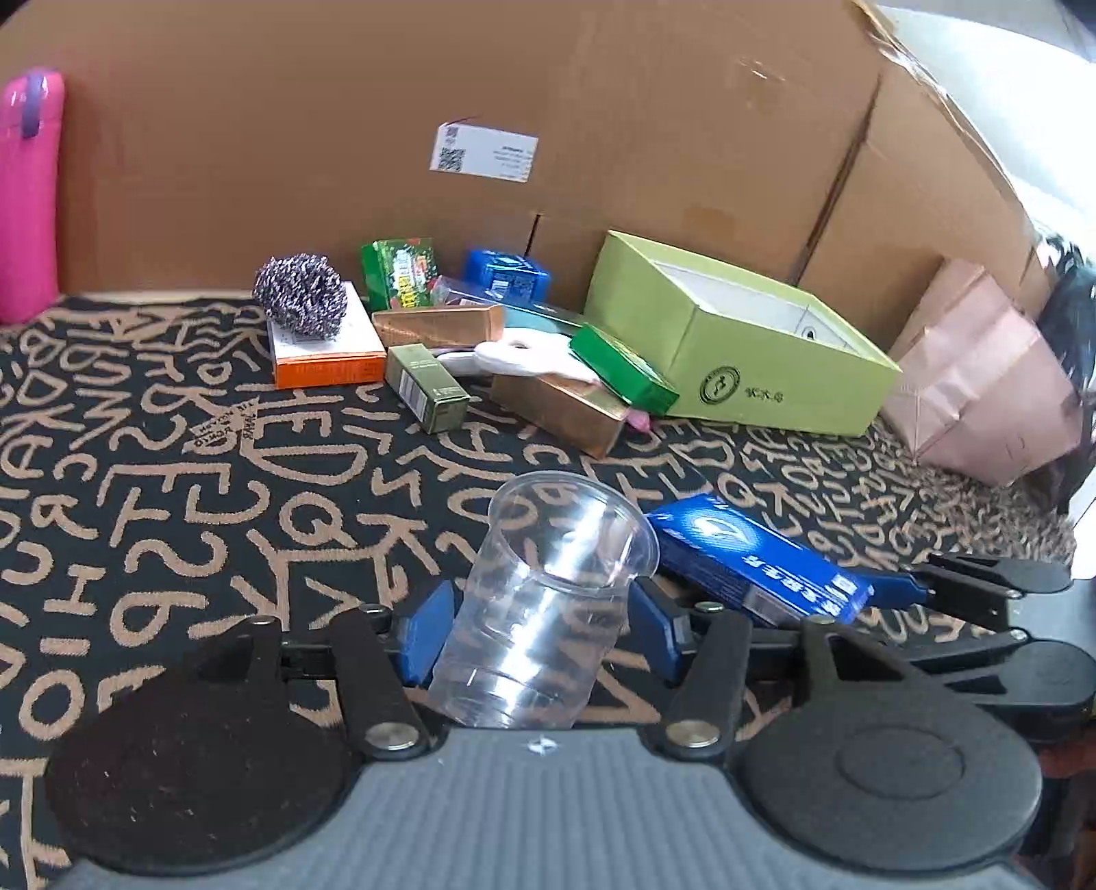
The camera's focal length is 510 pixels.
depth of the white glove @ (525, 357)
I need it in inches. 11.2 in or so.
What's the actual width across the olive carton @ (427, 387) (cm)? It's about 3.0 cm across.
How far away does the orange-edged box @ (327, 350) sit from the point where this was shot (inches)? I'd estimate 10.6 in.
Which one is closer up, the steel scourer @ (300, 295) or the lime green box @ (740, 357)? The steel scourer is closer to the camera.
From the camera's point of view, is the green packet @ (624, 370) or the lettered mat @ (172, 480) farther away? It's the green packet.
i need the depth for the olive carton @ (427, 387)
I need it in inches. I'd estimate 10.3 in.
